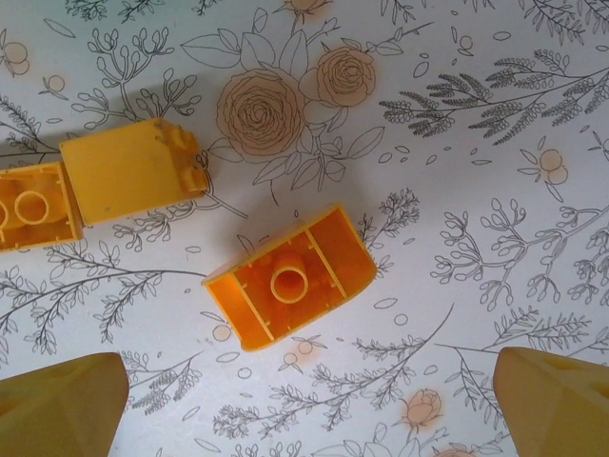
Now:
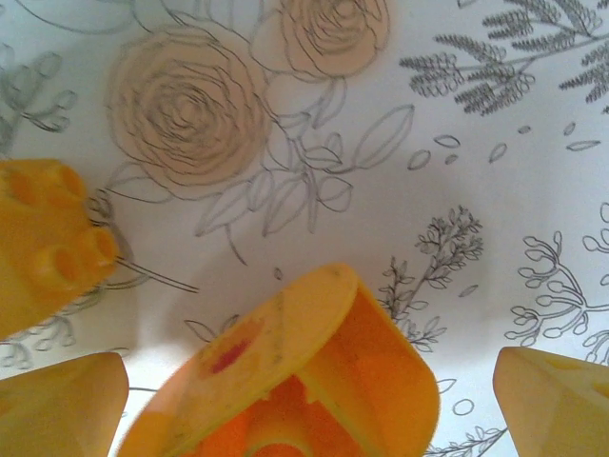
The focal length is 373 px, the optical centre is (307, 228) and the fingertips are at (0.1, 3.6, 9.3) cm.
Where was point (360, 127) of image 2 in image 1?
[353, 135]
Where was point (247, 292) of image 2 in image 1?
[276, 222]
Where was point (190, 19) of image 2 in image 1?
[269, 67]
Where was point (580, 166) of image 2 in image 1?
[480, 173]
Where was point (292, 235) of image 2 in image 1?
[307, 191]
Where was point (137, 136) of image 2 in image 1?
[230, 123]
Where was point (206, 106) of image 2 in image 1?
[270, 112]
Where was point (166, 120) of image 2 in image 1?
[247, 117]
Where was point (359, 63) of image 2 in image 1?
[356, 100]
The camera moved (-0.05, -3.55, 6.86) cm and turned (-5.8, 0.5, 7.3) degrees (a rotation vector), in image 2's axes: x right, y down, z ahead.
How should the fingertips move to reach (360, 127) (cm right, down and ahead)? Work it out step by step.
Match in image 1: (353, 135)
Lens distortion: small
Corrected for the turn = (353, 135) rotated by (5.8, -0.5, -7.3) degrees = (336, 89)
Parallax in y = 89 - 127 = -38 px
Pixels from centre = 89 - 228 = -139 px
Depth = (focal length × move down - pixels from centre × move ahead) / parallax = (373 × (-3.55) - (-139) × 6.86) / (-38) = (-1324.15 - (-953.54)) / (-38) = -370.61 / (-38) = 9.8 cm
Right of the camera = (x - centre x) × depth / focal length = (360 - 307) × 9.8 / 373 = 1.4 cm
Down from the camera = (y - centre y) × depth / focal length = (127 - 228) × 9.8 / 373 = -2.7 cm
From the fingertips = (right, down, depth) - fingertips = (1.4, -2.7, 9.8) - (0.1, 3.6, 9.3) = (1.3, -6.3, 0.5) cm
If I closed now, would that point be between the fingertips? no
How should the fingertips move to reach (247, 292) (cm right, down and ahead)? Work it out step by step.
Match in image 1: (276, 222)
Lens distortion: small
Corrected for the turn = (276, 222) rotated by (5.8, -0.5, -7.3) degrees = (270, 188)
Parallax in y = 188 - 292 = -104 px
Pixels from centre = 188 - 228 = -40 px
Depth = (focal length × move down - pixels from centre × move ahead) / parallax = (373 × (-3.55) - (-40) × 6.86) / (-104) = (-1324.15 - (-274.4)) / (-104) = -1049.75 / (-104) = 10.1 cm
Right of the camera = (x - centre x) × depth / focal length = (247 - 307) × 10.1 / 373 = -1.6 cm
Down from the camera = (y - centre y) × depth / focal length = (292 - 228) × 10.1 / 373 = 1.7 cm
From the fingertips = (right, down, depth) - fingertips = (-1.6, 1.7, 10.1) - (0.1, 3.6, 9.3) = (-1.7, -1.9, 0.8) cm
If I closed now, would that point be between the fingertips? maybe
